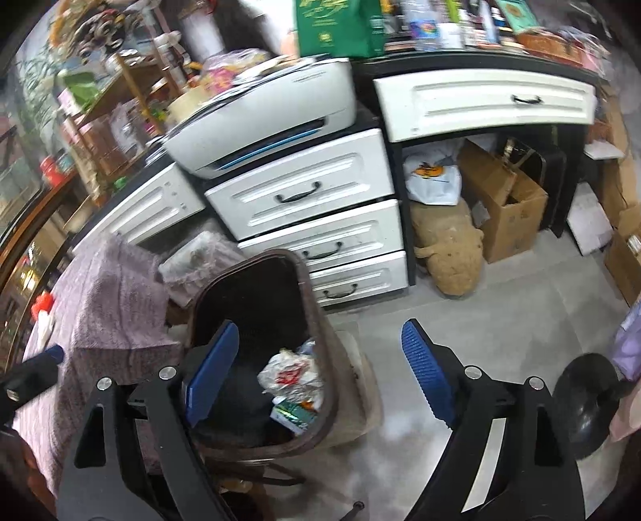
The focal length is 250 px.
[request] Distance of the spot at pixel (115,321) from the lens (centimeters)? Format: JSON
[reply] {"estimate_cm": 21.8}
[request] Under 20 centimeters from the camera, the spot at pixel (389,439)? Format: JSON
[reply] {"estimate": false}
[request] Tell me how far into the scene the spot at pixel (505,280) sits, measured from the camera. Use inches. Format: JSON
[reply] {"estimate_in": 28.6}
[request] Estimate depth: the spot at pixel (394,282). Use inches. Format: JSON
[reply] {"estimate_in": 30.8}
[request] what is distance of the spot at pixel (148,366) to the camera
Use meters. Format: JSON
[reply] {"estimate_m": 0.239}
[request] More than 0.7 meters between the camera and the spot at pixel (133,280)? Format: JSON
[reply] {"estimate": false}
